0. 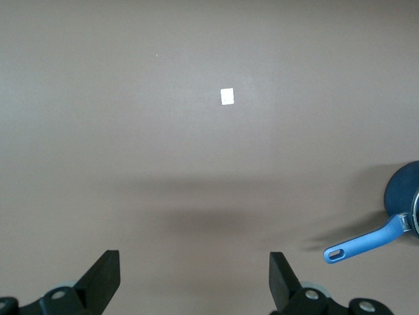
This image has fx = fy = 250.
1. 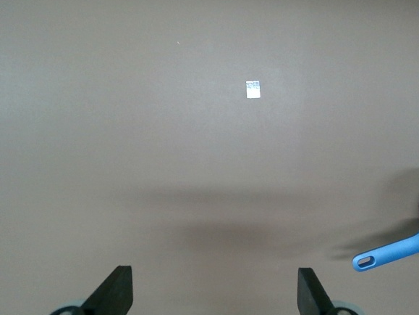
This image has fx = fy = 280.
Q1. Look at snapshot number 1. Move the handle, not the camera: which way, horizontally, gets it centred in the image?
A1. Left

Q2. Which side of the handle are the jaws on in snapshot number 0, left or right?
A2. Left

